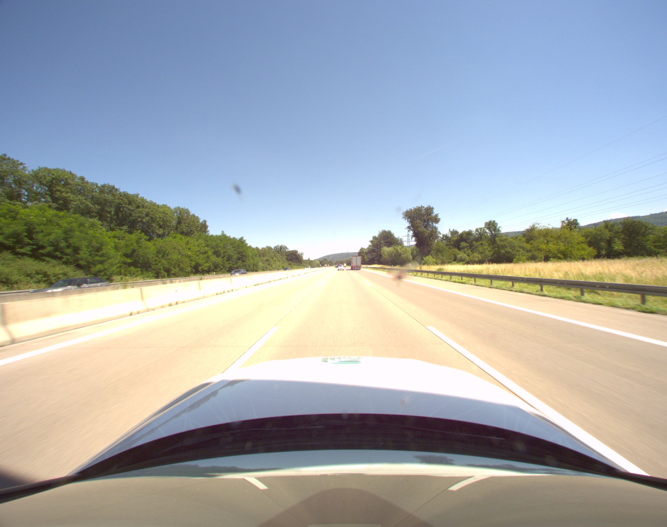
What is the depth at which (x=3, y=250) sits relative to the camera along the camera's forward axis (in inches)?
1077

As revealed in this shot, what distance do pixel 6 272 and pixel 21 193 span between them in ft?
218

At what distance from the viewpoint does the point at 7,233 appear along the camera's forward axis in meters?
26.7

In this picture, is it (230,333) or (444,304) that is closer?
(230,333)

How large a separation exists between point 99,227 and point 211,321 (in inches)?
1736

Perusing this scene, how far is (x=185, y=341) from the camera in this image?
5.06 metres

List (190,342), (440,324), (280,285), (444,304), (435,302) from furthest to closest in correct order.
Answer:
(280,285) → (435,302) → (444,304) → (440,324) → (190,342)

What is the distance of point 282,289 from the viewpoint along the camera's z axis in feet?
51.4

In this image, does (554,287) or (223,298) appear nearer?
(223,298)

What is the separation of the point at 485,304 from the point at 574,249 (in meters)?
52.9

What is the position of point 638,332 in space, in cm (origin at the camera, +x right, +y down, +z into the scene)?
(628, 146, 521)

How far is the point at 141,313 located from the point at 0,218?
124 feet

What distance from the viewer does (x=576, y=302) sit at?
29.5 feet

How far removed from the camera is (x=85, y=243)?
3015 centimetres

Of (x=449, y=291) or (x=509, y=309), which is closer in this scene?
(x=509, y=309)

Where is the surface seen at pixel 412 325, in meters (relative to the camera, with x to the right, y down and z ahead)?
(1.78, 1.50, 5.97)

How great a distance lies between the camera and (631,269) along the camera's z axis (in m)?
15.0

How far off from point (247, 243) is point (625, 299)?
7553 centimetres

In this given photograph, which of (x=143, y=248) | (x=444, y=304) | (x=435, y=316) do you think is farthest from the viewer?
(x=143, y=248)

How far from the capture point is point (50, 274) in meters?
25.1

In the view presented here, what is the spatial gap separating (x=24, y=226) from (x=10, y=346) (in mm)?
37435

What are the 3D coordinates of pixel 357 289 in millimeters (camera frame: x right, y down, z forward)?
(1141, 1624, 14928)

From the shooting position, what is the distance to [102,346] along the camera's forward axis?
16.0 ft
